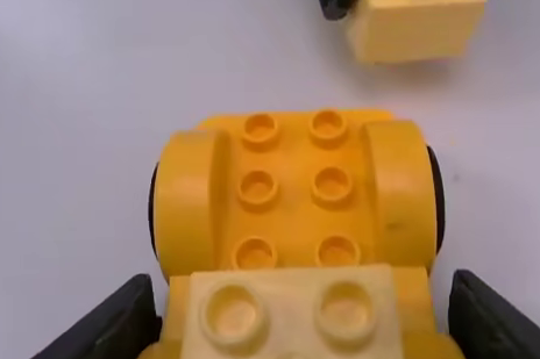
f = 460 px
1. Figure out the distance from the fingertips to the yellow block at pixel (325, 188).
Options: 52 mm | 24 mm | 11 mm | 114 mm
24 mm
